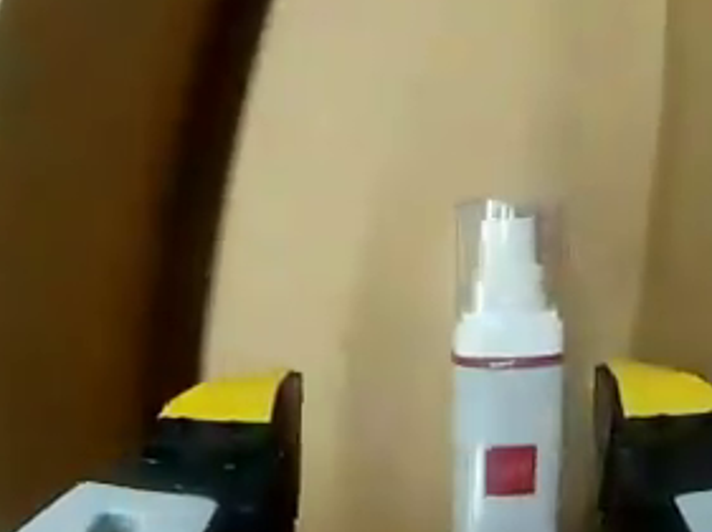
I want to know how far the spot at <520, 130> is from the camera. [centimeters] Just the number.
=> 14.7
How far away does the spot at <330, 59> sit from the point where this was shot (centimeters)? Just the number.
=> 15.7
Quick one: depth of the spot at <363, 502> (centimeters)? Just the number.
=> 16.6
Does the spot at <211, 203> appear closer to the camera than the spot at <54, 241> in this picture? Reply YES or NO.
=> NO
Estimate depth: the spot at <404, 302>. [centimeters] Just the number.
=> 15.8
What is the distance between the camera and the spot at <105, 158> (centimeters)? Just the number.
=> 12.7
